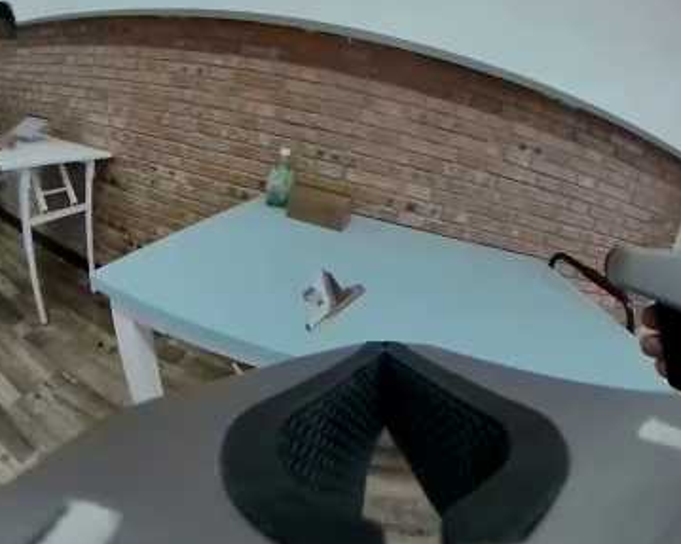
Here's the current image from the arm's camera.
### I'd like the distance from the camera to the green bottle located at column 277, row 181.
The green bottle located at column 277, row 181 sits about 912 mm away.

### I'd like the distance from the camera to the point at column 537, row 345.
The point at column 537, row 345 sits about 503 mm away.

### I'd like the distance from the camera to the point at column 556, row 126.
The point at column 556, row 126 sits about 828 mm away.

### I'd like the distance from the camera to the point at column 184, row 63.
The point at column 184, row 63 sits about 944 mm away.

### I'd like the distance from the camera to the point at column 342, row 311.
The point at column 342, row 311 sits about 524 mm away.

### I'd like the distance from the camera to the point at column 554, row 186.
The point at column 554, row 186 sits about 929 mm away.

